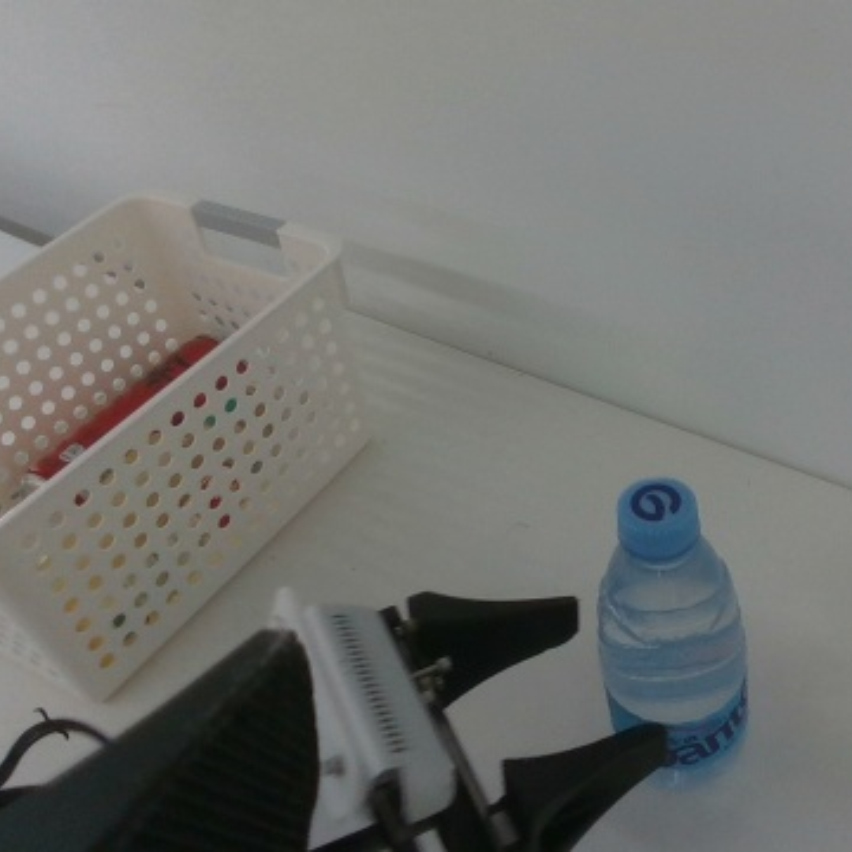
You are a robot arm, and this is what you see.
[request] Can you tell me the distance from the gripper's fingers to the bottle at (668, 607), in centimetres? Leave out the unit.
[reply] 30.0
